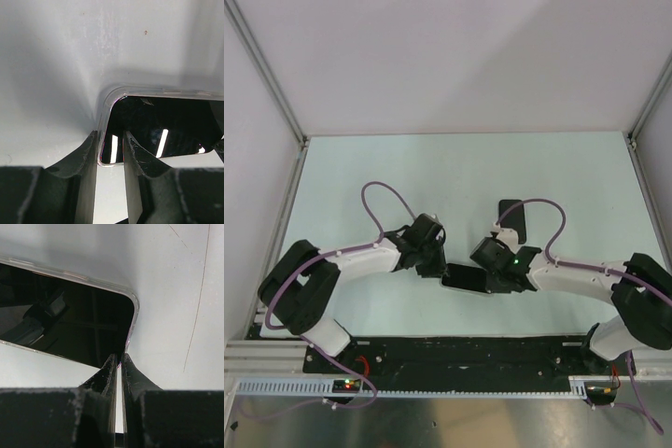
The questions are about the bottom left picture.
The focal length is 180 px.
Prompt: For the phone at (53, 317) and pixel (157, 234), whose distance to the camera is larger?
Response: The phone at (53, 317).

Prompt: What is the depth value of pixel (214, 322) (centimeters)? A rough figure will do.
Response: 15 cm.

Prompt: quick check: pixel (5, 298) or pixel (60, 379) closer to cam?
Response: Pixel (5, 298).

